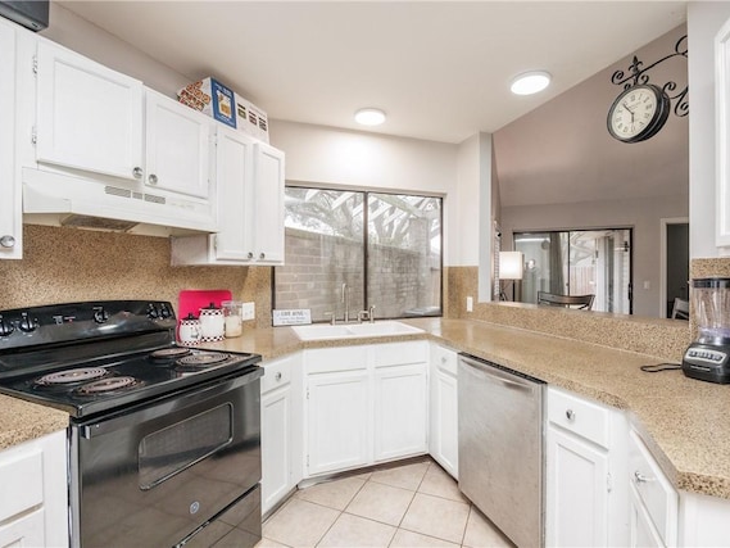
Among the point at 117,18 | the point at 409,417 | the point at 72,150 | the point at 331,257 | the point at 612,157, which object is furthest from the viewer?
the point at 612,157

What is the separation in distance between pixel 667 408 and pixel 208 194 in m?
2.09

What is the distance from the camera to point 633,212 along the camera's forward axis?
17.4 feet

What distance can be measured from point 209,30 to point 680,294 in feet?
21.6

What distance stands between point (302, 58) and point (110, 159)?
1054mm

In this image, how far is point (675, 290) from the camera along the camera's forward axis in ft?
16.8

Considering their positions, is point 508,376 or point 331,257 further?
point 331,257

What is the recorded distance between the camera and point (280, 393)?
6.37 ft

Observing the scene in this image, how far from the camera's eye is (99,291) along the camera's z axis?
1.75 metres

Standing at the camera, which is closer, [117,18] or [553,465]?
[553,465]

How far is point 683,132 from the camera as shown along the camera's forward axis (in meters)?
3.62

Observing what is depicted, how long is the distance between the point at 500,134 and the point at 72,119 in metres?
3.72

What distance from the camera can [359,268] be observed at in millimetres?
3038

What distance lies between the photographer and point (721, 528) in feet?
2.38

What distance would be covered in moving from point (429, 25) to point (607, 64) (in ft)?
3.45

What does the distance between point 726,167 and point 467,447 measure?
1.62 meters

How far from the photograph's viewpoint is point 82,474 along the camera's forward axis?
107 centimetres

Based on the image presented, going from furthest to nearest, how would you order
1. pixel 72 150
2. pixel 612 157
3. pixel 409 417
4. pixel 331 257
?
pixel 612 157 → pixel 331 257 → pixel 409 417 → pixel 72 150

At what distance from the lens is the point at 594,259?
5.73 metres

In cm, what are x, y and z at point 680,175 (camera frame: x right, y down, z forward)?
(405, -126, 446)

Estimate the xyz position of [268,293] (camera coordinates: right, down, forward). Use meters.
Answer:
(-0.70, 0.14, 2.69)

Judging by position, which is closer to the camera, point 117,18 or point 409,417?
point 117,18

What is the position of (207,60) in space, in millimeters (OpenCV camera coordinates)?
(-834, -1133, 1972)
